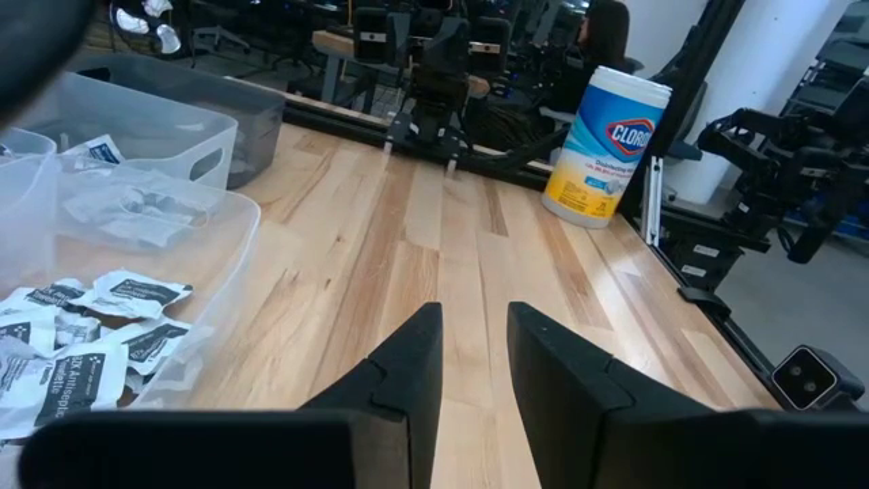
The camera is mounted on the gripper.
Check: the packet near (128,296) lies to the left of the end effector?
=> Yes.
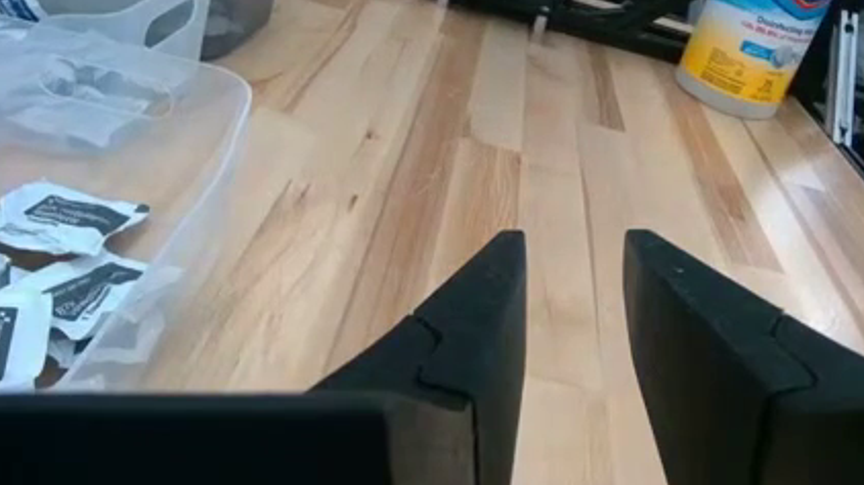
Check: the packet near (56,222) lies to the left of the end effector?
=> Yes.
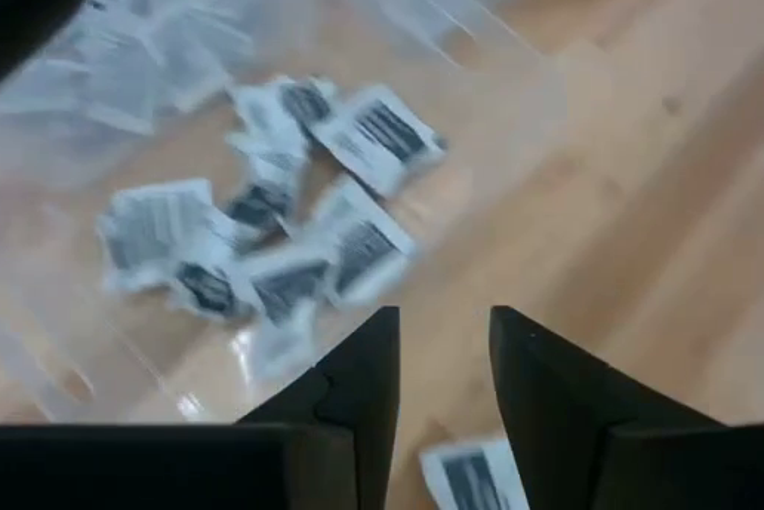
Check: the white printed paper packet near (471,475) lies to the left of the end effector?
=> No.
